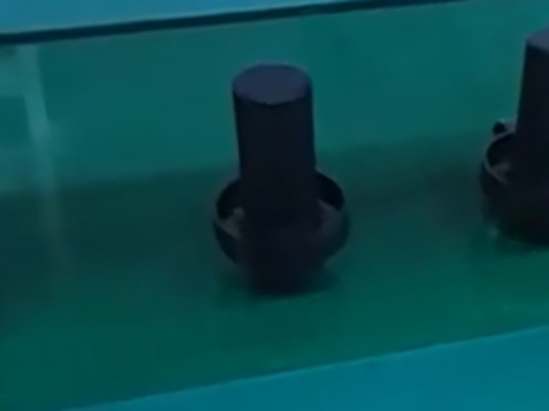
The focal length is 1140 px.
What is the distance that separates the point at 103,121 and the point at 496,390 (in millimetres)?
648

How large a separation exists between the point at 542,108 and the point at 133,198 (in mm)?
321

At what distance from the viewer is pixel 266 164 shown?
80.8cm

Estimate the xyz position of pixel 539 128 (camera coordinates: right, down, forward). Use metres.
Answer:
(0.204, -0.060, 0.869)

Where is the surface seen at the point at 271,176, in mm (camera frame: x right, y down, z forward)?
(-2, -20, 815)

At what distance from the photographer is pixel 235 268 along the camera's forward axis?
82.7 centimetres

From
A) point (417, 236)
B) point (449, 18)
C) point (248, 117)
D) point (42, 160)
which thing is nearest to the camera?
point (248, 117)

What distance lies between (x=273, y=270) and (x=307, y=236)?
4.2 cm

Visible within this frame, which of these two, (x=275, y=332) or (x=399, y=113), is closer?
(x=275, y=332)

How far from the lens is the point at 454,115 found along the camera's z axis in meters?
1.257

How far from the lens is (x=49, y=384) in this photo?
0.764 m

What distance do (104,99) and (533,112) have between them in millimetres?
537

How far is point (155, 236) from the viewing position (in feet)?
2.850

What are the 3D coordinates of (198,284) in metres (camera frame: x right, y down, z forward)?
(-0.055, 0.057, 0.829)

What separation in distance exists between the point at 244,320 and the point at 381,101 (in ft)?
1.674

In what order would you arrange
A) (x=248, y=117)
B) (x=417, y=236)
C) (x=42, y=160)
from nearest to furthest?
(x=248, y=117) < (x=417, y=236) < (x=42, y=160)

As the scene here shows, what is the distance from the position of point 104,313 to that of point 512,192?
31.1cm

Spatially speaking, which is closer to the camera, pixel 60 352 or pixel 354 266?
pixel 60 352

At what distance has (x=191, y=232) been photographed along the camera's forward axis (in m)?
0.852

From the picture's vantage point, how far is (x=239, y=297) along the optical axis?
0.817m

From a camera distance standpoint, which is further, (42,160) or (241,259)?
(42,160)

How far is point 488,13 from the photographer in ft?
3.927

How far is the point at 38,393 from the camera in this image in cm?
76.1
